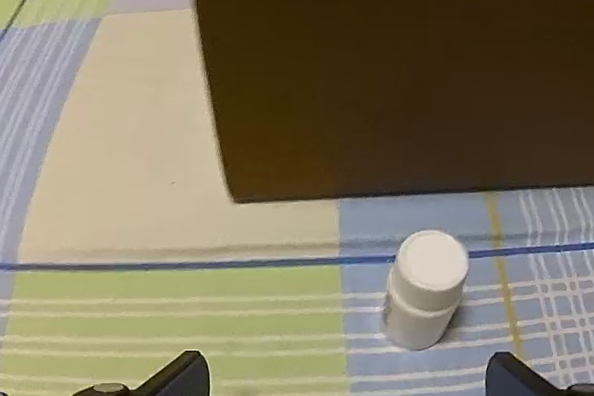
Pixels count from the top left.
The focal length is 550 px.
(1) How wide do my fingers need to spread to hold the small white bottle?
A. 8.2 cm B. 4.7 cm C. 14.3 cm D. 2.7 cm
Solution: D
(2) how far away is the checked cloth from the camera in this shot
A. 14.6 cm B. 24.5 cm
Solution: B
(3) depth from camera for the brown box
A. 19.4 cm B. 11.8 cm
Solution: A
